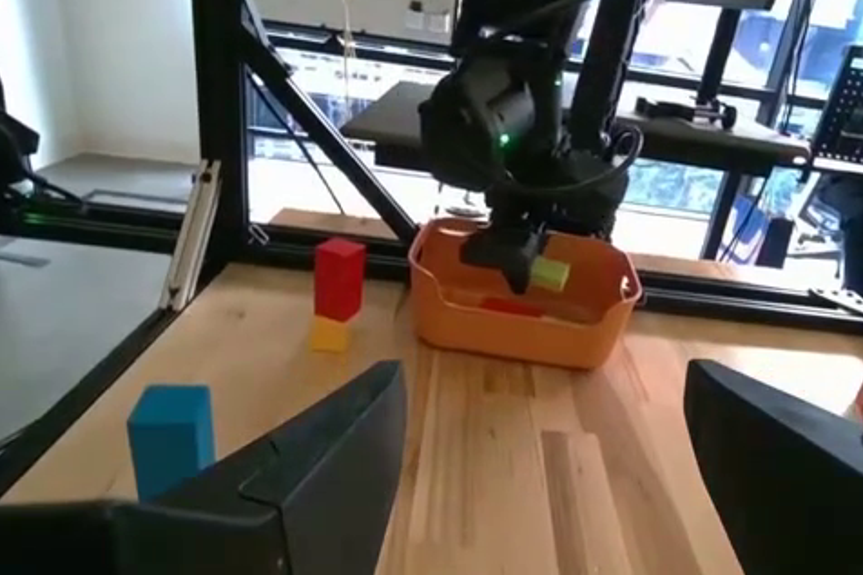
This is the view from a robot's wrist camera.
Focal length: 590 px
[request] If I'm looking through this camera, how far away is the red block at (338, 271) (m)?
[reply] about 0.474 m
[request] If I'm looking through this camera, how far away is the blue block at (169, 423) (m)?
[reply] about 0.273 m
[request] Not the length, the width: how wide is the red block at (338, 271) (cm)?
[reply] about 3.7 cm
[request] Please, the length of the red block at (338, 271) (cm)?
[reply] about 6.6 cm
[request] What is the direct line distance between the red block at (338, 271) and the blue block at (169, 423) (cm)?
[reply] about 21.7 cm
